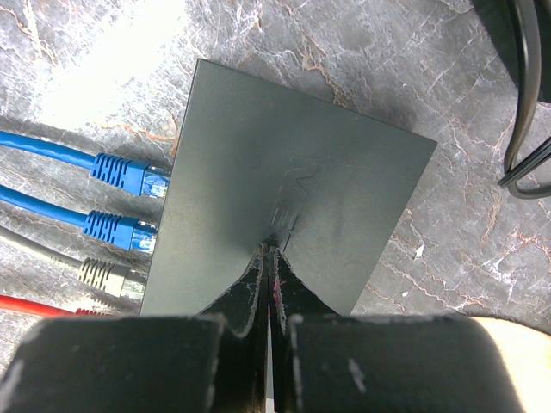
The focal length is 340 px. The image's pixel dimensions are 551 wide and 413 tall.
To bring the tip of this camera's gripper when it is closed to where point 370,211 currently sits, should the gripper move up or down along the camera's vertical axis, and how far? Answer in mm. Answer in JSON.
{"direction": "up", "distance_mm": 19}

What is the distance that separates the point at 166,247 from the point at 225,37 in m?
0.093

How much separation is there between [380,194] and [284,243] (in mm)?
46

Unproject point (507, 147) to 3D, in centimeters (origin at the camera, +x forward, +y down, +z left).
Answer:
(16.4, -3.0, -11.5)

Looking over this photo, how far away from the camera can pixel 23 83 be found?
14.2 centimetres

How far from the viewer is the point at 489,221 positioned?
7.09 inches

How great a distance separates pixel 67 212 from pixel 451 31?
0.611 feet

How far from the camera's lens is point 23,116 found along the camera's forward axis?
0.481ft

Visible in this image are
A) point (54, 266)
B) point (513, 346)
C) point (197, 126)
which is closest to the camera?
point (197, 126)

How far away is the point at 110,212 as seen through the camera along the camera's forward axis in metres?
0.166

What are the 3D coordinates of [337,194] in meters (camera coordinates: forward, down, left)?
(0.141, -0.005, -0.026)

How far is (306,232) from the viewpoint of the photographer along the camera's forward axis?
14.7cm

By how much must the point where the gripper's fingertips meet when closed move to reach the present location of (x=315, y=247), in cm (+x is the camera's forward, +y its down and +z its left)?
(0.1, -0.3, -2.0)

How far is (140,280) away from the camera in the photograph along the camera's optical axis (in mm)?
165

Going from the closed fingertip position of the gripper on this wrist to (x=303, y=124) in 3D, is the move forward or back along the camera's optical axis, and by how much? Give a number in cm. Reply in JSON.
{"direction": "back", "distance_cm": 2.0}

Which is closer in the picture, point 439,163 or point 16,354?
point 16,354

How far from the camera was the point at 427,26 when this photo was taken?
0.464ft

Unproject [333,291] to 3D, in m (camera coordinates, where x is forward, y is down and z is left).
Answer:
(0.160, 0.040, -0.028)

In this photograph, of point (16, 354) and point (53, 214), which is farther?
point (53, 214)

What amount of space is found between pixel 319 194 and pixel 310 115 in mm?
33

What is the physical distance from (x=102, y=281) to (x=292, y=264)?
93mm

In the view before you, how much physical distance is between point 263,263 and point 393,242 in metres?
0.091

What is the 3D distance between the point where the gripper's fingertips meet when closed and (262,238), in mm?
8

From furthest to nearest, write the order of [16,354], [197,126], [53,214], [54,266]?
[54,266]
[53,214]
[197,126]
[16,354]

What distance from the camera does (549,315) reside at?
0.209m

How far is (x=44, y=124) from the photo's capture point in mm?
148
